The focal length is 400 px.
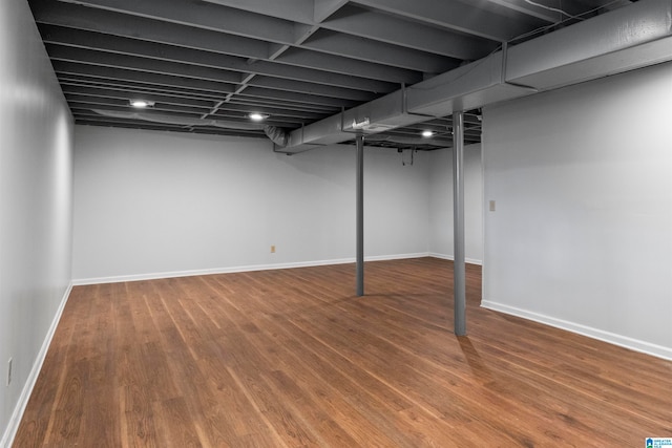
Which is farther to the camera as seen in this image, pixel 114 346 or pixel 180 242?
pixel 180 242

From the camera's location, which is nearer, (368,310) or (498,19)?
(498,19)

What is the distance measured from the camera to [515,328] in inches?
153

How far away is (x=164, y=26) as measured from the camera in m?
2.91

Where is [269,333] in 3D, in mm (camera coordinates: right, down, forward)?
(-637, 1043, 3777)

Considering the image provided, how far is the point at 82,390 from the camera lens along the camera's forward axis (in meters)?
2.60

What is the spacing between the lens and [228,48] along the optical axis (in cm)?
315

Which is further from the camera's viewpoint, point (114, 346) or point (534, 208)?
point (534, 208)

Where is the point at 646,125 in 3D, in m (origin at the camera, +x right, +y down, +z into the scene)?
(2.56, -0.81, 3.26)

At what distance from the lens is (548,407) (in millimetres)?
2373

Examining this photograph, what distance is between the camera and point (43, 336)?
3215 millimetres

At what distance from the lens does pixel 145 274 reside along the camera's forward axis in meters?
6.46

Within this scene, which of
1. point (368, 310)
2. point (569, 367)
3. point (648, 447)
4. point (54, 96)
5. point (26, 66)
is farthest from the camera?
point (368, 310)

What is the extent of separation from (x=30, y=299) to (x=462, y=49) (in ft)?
11.9

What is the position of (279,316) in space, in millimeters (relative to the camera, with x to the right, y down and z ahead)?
(-617, 1015, 4344)

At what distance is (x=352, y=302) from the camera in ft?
16.2

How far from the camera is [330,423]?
2.21 meters

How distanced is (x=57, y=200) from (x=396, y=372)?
363 cm

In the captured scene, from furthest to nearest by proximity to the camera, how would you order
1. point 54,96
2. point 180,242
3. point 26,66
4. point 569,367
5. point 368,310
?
point 180,242 → point 368,310 → point 54,96 → point 569,367 → point 26,66

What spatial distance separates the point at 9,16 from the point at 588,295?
182 inches

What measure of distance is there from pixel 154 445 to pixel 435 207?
7821mm

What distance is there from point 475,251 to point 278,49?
20.4 feet

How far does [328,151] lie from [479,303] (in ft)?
14.5
